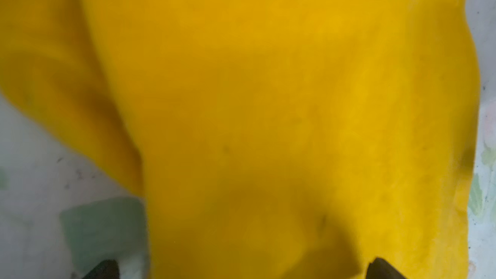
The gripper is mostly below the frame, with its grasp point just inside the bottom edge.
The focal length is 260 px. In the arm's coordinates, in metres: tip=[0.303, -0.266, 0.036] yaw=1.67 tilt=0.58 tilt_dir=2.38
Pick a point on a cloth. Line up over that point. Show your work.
Cloth: at (244, 54)
Where the gripper would land: (242, 278)
Error right in the picture ≈ -0.005 m
Error up in the picture ≈ 0.073 m
Picture right, in the arm's axes = (cos(yaw), sin(yaw)) = (cos(1.67), sin(1.67)) = (-0.099, 0.995)
Picture up, in the arm's axes = (-sin(yaw), cos(yaw)) = (-0.995, -0.099)
Move = error right × picture right + error up × picture up = -0.005 × (-0.099, 0.995) + 0.073 × (-0.995, -0.099) = (-0.072, -0.012) m
Target = tip + move = (0.303, -0.266) + (-0.072, -0.012) = (0.231, -0.278) m
Length of the move = √((-0.072)² + (-0.012)²) = 0.073 m
Lined up before moving (within 0.02 m)? 0.073 ≥ 0.02, so no
